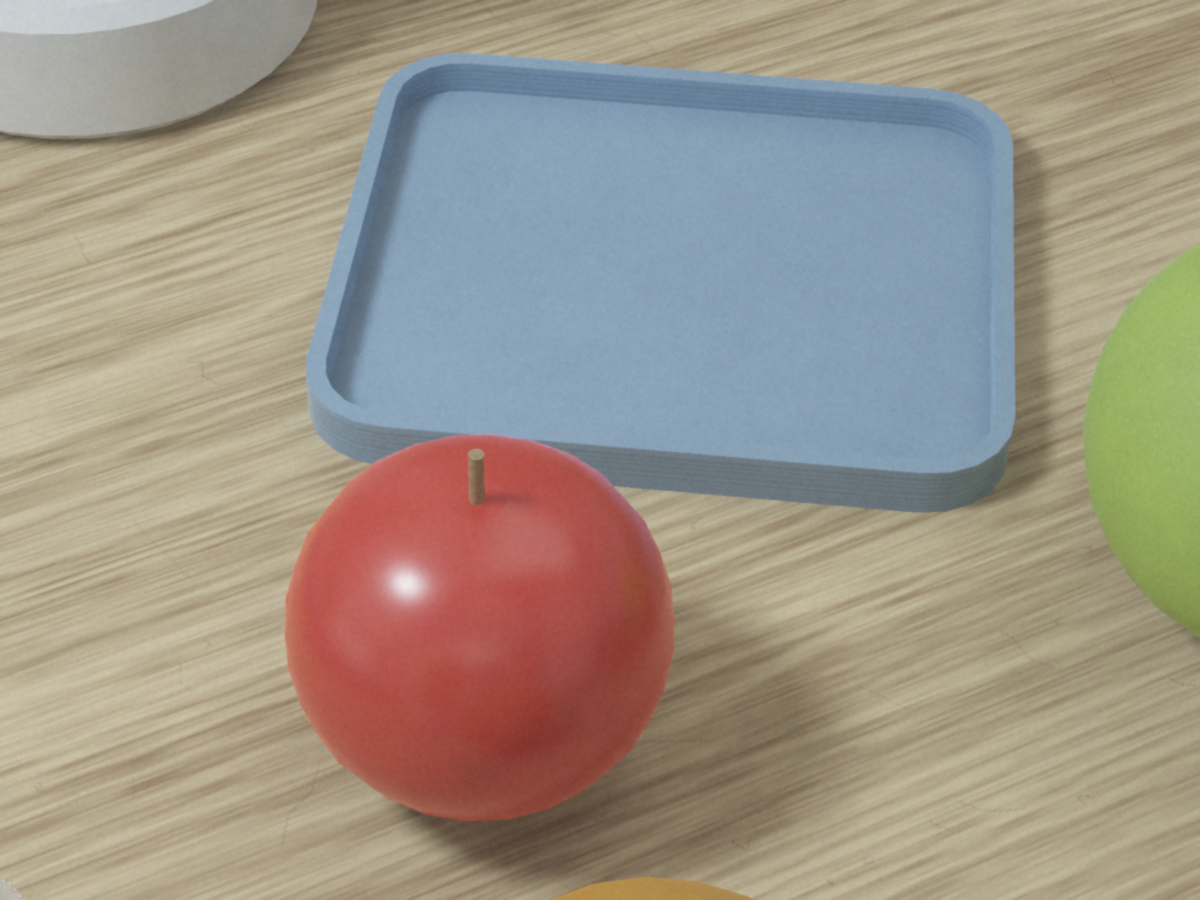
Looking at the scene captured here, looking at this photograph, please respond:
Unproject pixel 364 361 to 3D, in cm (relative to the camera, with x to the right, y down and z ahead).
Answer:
(-4.7, -1.8, 53.2)

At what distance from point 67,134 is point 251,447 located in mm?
105

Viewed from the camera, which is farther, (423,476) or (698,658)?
(698,658)

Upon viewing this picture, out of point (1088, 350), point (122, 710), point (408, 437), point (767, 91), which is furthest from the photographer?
point (767, 91)

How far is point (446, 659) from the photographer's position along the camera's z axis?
41.3 cm

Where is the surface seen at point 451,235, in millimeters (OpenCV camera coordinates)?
(-31, -45, 560)

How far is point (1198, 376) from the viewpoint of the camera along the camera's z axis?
1.449 ft

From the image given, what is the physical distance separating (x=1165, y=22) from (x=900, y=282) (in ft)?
0.399

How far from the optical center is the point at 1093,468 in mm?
467

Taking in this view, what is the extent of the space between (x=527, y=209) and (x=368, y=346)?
0.054 meters

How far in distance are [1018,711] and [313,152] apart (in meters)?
0.210

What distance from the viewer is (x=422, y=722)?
1.366 ft

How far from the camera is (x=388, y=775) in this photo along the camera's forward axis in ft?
1.400

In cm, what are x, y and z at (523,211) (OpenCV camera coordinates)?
(-1.6, -5.1, 56.6)

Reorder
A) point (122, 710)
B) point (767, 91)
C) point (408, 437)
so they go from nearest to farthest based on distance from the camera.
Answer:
1. point (122, 710)
2. point (408, 437)
3. point (767, 91)

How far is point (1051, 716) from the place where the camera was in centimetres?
47.2

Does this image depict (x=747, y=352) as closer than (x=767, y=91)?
Yes

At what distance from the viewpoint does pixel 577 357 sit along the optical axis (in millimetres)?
534

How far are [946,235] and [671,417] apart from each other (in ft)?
0.271

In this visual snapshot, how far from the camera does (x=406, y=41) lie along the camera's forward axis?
24.21 inches

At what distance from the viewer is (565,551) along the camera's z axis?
0.421m

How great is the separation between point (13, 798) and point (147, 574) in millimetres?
55

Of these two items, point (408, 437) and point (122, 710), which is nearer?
point (122, 710)
